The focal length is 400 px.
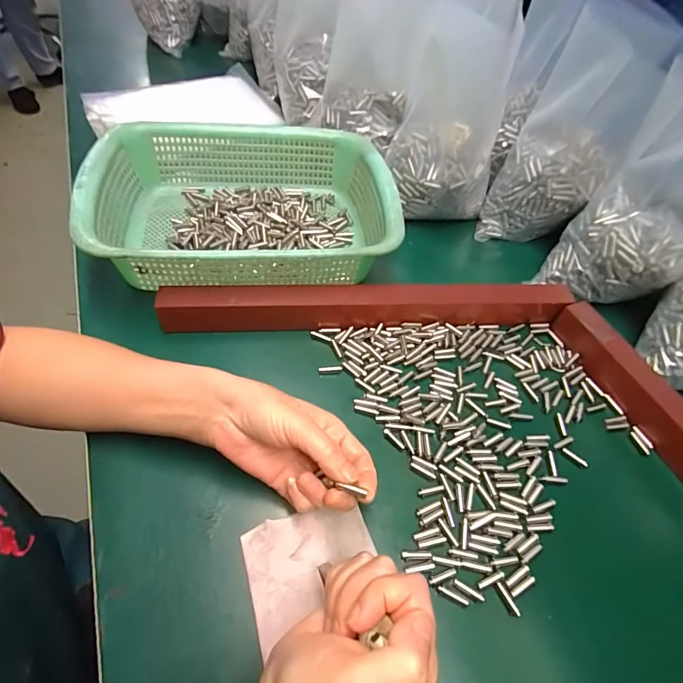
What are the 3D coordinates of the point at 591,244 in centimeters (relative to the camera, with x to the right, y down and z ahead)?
(25.8, -10.0, 41.8)

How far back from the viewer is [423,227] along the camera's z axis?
516mm

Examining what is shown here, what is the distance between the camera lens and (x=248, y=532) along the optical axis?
0.284 m

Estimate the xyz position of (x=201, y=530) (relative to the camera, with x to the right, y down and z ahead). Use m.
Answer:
(-0.098, 0.133, 0.286)

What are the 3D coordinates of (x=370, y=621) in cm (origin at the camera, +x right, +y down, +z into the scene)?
(1.4, 13.3, 19.2)

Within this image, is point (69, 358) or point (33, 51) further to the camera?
point (33, 51)

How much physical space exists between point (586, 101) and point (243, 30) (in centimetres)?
59.0

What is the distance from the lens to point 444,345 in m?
0.399

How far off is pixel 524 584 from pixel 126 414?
0.302m

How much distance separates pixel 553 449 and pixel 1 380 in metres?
0.429

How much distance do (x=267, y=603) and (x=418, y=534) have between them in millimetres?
112

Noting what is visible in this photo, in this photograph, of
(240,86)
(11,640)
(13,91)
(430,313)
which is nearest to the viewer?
(11,640)

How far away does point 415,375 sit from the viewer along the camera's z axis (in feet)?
1.235

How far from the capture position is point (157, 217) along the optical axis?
459 millimetres

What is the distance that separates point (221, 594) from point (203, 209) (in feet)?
1.269

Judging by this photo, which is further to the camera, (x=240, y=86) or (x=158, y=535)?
(x=240, y=86)

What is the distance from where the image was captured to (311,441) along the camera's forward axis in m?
0.258

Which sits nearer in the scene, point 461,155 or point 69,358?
point 69,358

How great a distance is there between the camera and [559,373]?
39.3 cm

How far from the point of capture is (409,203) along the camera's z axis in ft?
1.600

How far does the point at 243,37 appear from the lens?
0.713m

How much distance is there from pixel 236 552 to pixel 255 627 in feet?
0.151

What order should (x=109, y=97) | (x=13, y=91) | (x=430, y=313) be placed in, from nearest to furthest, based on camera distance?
(x=430, y=313)
(x=109, y=97)
(x=13, y=91)
